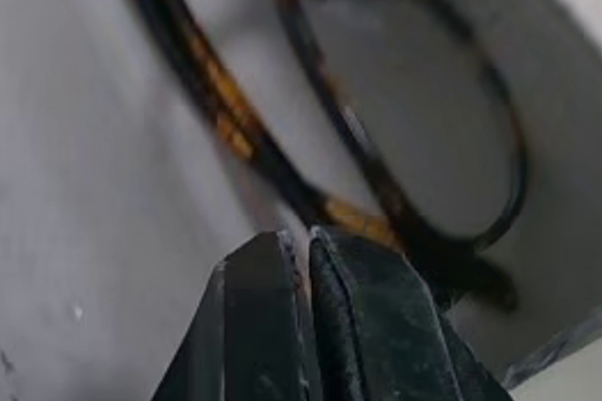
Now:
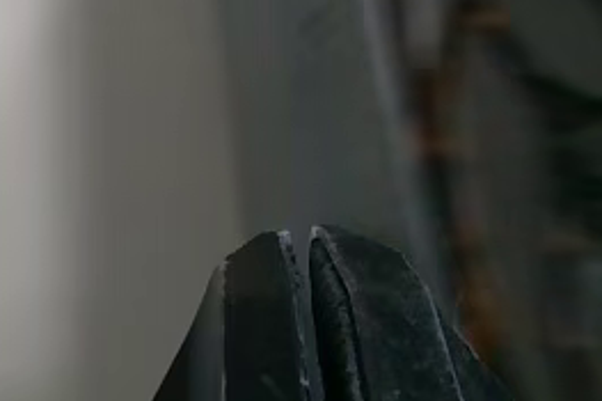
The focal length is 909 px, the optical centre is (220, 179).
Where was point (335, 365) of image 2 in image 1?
on the gripper
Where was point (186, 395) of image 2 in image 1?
on the gripper
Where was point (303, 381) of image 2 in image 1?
on the gripper
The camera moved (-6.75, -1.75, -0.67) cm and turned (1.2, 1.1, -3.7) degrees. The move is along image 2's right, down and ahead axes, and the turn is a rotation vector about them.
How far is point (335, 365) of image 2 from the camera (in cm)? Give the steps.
Same point in image 1: it moves with the camera, so can't triangulate
Depth by eye: about 6.8 cm
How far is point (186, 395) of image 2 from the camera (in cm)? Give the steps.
Same point in image 1: it moves with the camera, so can't triangulate
Depth by eye: about 6.8 cm
